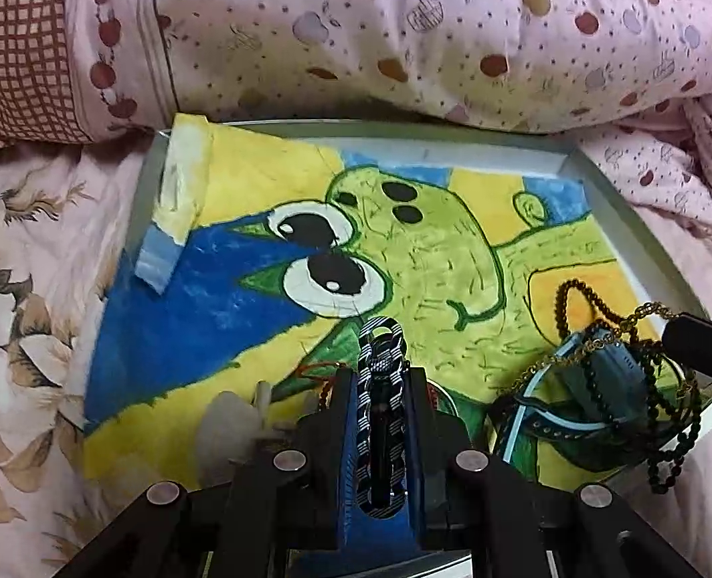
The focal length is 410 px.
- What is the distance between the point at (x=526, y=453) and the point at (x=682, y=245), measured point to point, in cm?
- 32.0 centimetres
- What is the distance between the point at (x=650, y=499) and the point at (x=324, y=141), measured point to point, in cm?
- 30.5 centimetres
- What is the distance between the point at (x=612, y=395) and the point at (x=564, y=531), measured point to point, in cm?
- 13.0 centimetres
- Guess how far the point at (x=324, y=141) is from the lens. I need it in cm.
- 26.5 centimetres
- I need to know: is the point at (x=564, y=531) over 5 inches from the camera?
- no
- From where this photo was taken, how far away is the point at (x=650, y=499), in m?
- 0.165 metres
